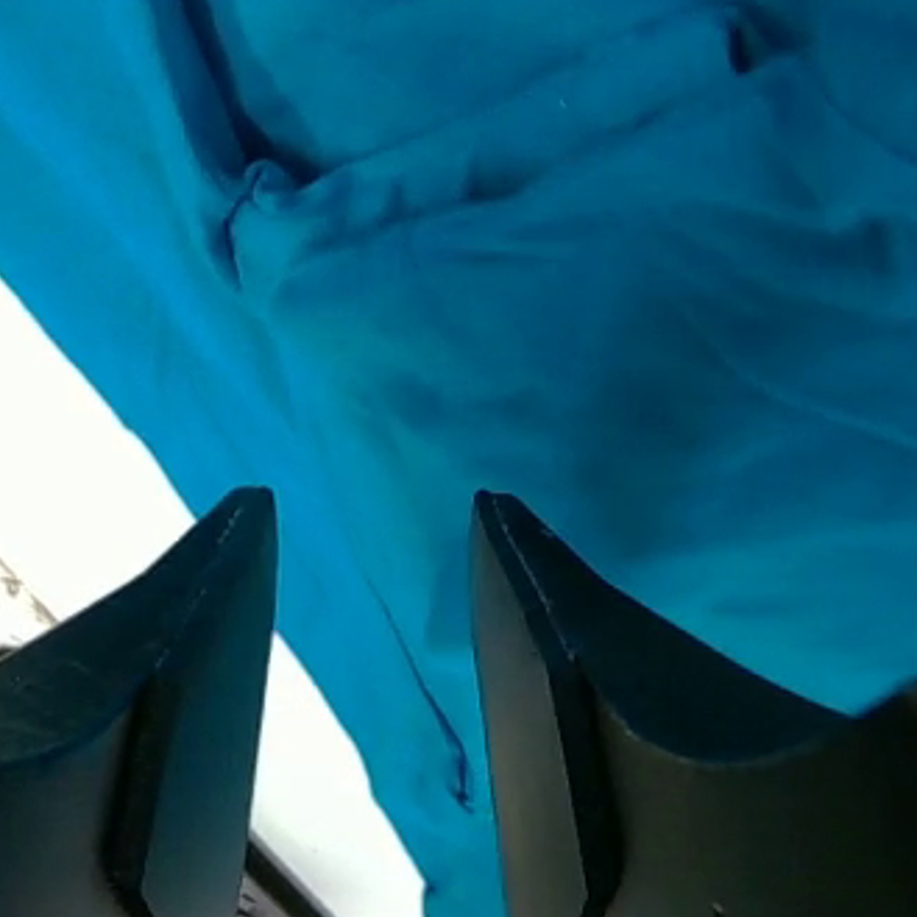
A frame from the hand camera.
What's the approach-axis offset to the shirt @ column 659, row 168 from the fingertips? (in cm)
1.4 cm

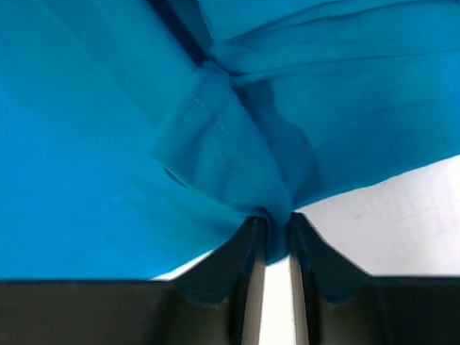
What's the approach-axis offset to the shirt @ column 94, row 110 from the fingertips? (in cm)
3.4 cm

